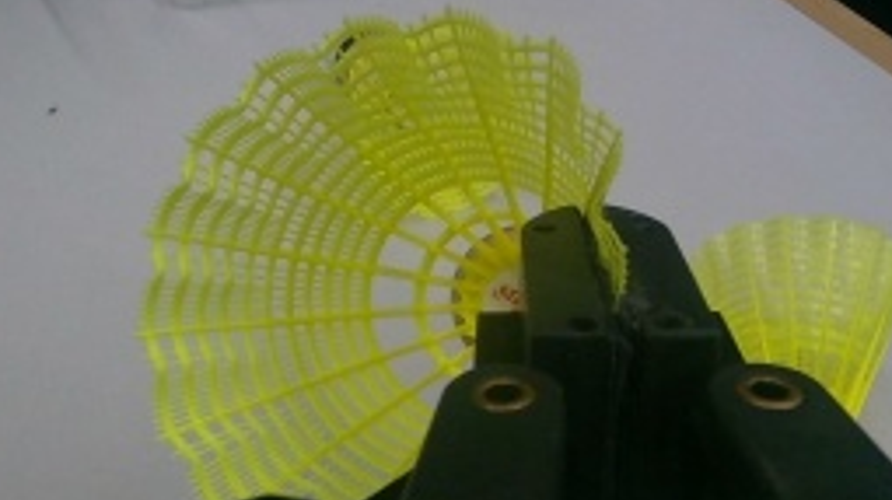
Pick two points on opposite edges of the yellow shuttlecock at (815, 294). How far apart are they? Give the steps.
Physical size ≈ 5.4 cm
Opposite edges: (713, 239), (891, 336)
Size in the image = √((891 - 713)² + (336 - 239)²) = 203 px
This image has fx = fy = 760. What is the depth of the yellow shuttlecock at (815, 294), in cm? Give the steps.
Distance = focal length · physical size / size in the image = 760 · 5.4 / 203 = 20.2 cm
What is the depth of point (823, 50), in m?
0.41
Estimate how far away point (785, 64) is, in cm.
39.4
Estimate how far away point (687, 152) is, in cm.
31.6
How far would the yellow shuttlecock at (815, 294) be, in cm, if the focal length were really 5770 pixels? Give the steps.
Distance = focal length · physical size / size in the image = 5770 · 5.4 / 203 = 153.5 cm
